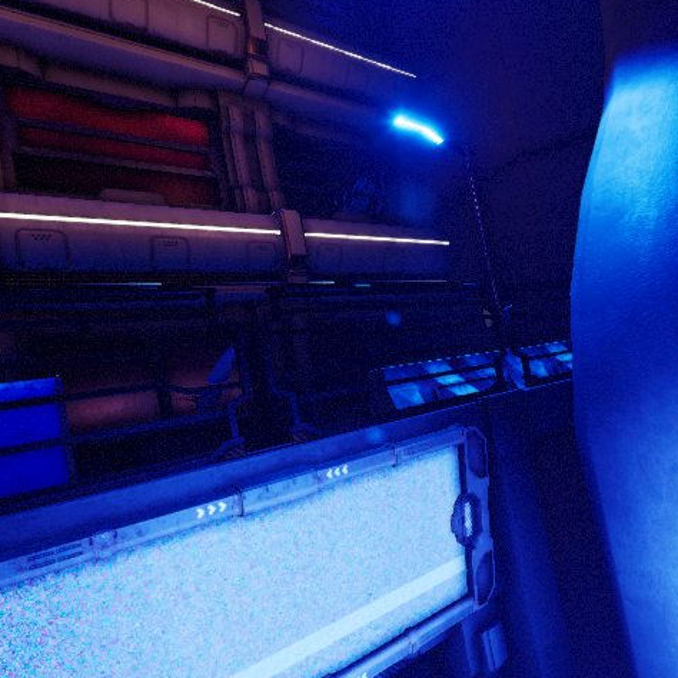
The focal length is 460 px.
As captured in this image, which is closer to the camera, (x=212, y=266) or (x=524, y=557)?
(x=524, y=557)

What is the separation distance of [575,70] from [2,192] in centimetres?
1131

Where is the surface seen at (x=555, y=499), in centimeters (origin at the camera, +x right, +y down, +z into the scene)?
(257, 191, 505)

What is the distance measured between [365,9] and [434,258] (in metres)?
7.91

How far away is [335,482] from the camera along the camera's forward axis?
3.01m

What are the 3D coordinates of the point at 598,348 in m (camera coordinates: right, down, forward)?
(2.45, 0.09, 4.08)

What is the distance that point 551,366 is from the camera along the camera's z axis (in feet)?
22.0

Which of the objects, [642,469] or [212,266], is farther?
[212,266]

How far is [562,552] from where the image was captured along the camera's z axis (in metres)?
4.94

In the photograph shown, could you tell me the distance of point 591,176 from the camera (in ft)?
16.6

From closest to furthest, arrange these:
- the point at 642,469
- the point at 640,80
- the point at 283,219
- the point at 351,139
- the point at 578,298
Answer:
1. the point at 642,469
2. the point at 578,298
3. the point at 640,80
4. the point at 283,219
5. the point at 351,139

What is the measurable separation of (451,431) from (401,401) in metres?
1.36

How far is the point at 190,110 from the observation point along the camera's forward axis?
10.6 m

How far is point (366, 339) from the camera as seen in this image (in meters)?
11.7

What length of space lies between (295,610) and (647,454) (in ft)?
9.96

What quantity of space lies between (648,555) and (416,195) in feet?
37.0

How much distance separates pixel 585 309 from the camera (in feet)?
14.1

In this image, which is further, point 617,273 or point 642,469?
point 617,273

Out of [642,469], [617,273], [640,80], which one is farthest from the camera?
[640,80]

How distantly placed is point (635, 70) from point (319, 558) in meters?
6.55

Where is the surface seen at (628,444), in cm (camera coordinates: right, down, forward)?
(251, 91, 366)

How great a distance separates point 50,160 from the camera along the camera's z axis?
913cm

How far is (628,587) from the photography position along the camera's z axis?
3710 millimetres
